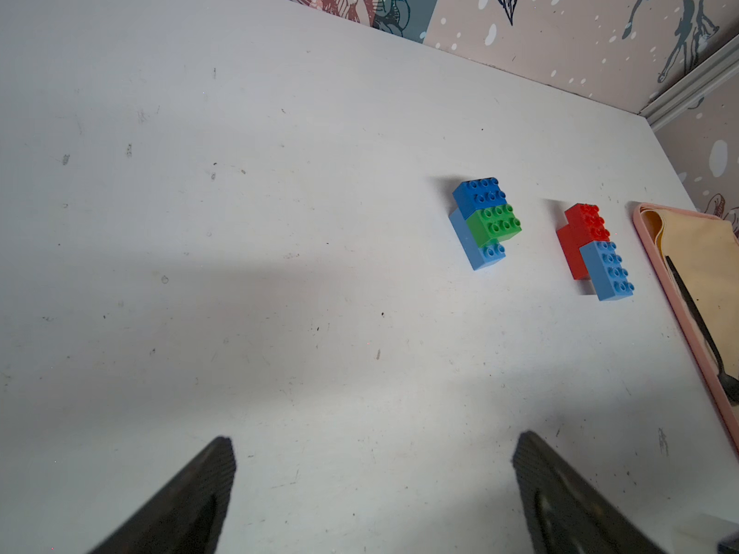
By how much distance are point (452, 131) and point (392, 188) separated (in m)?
0.143

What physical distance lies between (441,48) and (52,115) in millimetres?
511

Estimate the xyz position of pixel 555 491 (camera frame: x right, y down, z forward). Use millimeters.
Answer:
(45, 48, 75)

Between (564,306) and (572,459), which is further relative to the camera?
(564,306)

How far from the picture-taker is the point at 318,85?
0.350 m

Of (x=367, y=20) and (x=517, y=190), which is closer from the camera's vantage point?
(x=517, y=190)

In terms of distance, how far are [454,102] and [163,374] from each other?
17.48 inches

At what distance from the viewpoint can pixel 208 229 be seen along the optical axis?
0.815 ft

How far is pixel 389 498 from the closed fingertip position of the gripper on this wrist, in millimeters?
162

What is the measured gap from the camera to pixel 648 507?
298 mm

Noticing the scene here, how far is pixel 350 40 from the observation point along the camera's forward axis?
400mm

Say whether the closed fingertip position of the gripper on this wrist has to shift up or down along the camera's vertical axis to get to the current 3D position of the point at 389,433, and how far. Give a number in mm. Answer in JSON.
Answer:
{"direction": "down", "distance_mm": 63}

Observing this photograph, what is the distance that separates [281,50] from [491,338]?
1.225ft

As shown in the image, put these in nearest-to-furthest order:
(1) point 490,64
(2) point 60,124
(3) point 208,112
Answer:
(2) point 60,124, (3) point 208,112, (1) point 490,64

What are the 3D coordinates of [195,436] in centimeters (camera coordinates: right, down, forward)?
(-11.0, 9.4, 19.9)

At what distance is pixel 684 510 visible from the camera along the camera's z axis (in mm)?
311

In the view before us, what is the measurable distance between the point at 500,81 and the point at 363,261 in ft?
1.367

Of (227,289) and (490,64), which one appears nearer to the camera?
(227,289)

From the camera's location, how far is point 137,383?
0.650 ft

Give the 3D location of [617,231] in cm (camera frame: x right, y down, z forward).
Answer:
(36.4, -6.2, 45.3)

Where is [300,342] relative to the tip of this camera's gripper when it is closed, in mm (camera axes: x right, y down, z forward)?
(-53, -2, 145)

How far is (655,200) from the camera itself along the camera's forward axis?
530 millimetres

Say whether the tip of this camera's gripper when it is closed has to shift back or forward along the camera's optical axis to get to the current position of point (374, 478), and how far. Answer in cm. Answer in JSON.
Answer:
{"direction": "forward", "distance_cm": 12.9}

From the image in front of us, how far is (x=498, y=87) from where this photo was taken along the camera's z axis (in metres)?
0.488

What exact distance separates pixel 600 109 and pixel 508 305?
519 millimetres

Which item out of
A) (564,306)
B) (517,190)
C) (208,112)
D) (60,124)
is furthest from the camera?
(517,190)

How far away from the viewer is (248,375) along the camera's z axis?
0.726 ft
